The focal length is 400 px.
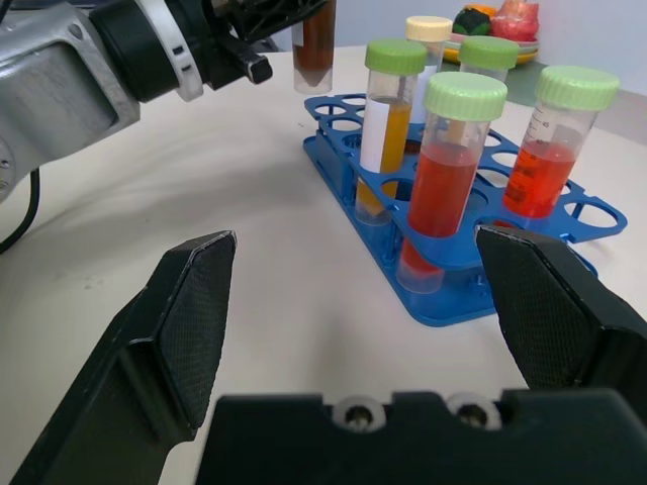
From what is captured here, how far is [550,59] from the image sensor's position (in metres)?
0.628

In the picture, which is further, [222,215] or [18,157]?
[222,215]

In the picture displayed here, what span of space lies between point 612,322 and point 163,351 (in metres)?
0.068

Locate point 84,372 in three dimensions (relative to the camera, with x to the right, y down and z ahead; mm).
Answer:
(-34, 19, 58)

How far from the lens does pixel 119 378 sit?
59 millimetres

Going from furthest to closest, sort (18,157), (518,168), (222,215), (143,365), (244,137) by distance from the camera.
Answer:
(244,137) > (222,215) > (518,168) > (18,157) > (143,365)

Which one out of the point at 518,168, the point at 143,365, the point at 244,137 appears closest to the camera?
the point at 143,365

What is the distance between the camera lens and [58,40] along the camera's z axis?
160mm

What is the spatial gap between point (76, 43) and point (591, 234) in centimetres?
25.5

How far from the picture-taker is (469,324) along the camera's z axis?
216mm

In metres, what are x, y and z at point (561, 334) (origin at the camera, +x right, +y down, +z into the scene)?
(0.041, 0.016, 0.068)

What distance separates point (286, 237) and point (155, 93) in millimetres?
118

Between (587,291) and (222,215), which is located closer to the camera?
(587,291)

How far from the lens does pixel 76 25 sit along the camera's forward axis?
162 millimetres

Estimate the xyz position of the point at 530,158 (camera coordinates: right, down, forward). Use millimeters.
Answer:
(108, -43, 205)

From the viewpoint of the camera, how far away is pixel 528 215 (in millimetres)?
217

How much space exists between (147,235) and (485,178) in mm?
234

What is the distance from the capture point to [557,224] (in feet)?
0.699

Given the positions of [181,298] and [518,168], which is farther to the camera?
[518,168]

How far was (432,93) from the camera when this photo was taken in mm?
167

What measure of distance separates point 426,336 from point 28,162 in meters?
0.207

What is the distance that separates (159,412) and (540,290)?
0.231 ft

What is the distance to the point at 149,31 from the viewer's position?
18.1 cm
